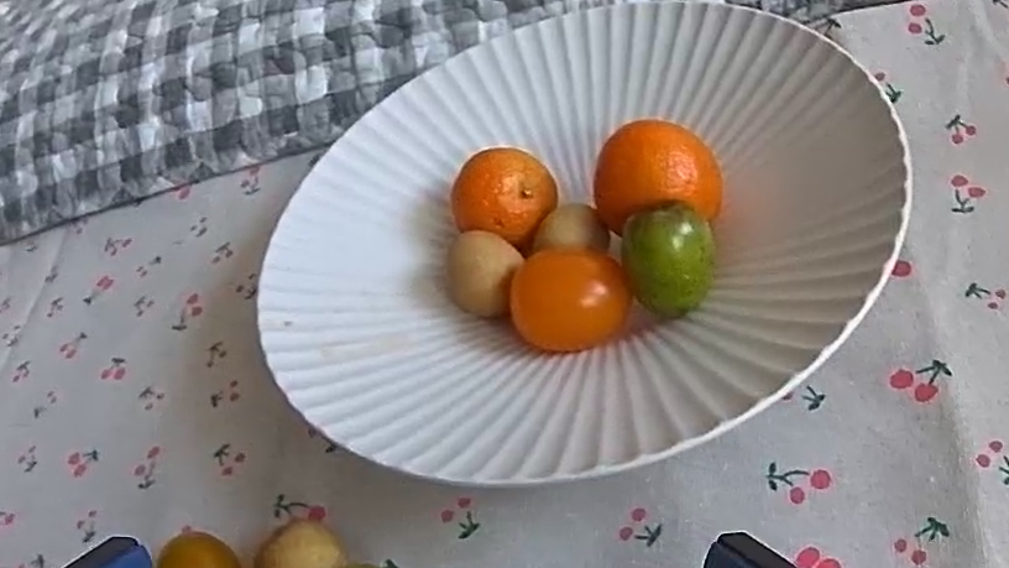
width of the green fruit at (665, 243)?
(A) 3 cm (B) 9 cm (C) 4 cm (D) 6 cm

(A)

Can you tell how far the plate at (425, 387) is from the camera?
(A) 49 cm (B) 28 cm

(B)

